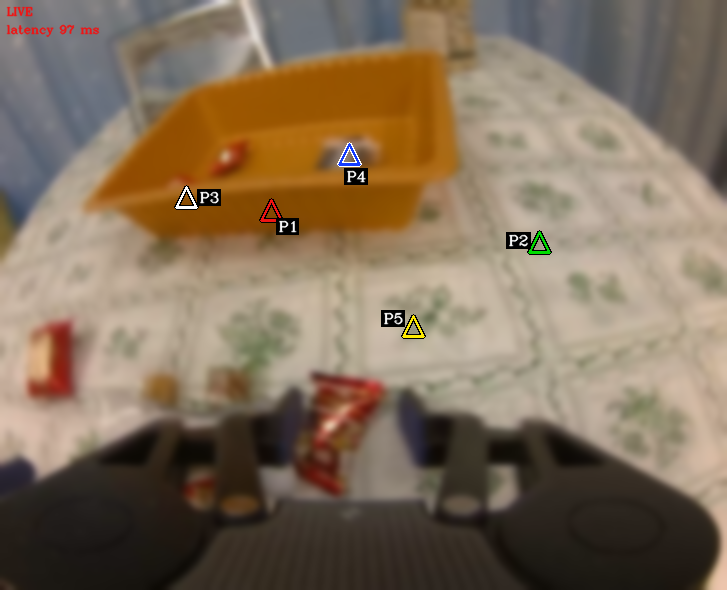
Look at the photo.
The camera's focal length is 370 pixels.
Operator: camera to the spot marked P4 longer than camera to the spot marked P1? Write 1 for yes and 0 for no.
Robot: 1
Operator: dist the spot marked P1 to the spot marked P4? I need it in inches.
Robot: 3.1
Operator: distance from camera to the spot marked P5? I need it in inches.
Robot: 7.7
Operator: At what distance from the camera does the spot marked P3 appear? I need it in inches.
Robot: 8.1
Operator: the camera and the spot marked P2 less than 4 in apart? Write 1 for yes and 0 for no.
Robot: 0
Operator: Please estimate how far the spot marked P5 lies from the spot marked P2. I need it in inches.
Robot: 4.1
